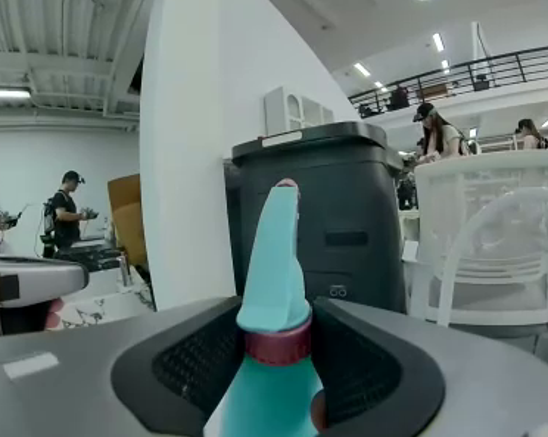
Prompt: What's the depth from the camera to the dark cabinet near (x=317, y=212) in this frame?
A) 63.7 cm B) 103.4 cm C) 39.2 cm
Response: A

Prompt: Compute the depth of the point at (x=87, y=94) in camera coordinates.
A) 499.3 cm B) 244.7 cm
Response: B

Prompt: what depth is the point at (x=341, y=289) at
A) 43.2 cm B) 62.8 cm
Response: B

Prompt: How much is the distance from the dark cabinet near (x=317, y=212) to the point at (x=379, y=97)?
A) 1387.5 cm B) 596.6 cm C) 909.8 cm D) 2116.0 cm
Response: B

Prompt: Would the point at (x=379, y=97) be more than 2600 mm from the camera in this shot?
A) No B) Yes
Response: B

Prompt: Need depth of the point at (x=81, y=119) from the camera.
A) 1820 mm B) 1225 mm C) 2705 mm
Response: C

